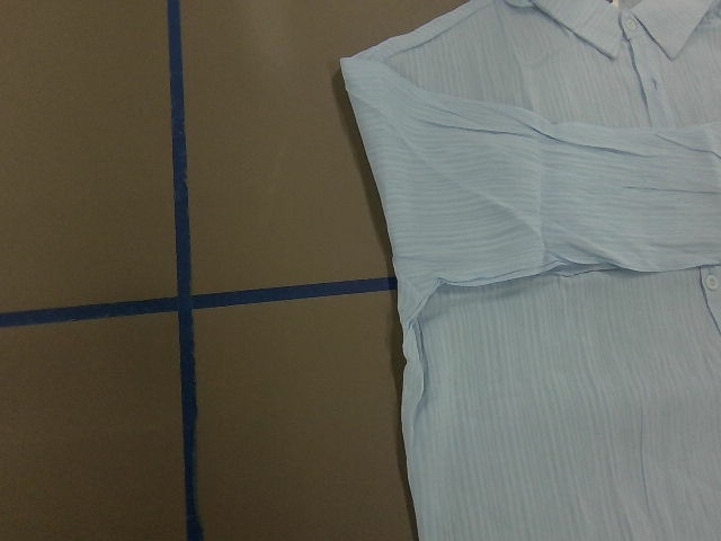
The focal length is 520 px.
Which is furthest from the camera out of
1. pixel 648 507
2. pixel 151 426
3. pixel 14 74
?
pixel 14 74

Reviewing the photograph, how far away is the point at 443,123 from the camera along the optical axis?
0.44 metres

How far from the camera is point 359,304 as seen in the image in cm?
37.8

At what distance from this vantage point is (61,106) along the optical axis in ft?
1.28

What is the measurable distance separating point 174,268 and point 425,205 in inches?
7.58

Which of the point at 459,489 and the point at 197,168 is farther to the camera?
the point at 197,168

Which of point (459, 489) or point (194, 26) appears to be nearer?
point (459, 489)

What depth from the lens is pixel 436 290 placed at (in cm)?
38.9

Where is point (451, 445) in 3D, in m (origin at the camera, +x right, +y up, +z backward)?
(0.061, -0.117, -0.355)

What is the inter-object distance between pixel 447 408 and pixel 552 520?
10.0cm

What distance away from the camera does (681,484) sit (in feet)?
1.21

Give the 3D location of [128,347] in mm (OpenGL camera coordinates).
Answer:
(-153, -49, -347)

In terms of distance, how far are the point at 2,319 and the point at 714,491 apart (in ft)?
1.64

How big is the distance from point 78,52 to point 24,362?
0.790ft

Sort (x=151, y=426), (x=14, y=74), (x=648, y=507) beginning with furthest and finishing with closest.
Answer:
(x=14, y=74) > (x=648, y=507) > (x=151, y=426)

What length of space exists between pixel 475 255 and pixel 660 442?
7.42 inches

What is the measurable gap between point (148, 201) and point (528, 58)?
34.7cm

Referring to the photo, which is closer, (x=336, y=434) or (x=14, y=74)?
(x=336, y=434)

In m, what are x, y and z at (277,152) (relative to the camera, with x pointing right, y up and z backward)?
(-0.065, 0.094, -0.406)

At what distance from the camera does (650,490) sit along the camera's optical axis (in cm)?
36.5

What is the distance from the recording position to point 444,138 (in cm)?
43.2

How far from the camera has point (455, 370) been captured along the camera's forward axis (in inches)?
14.65

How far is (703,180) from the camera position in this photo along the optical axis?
17.88 inches
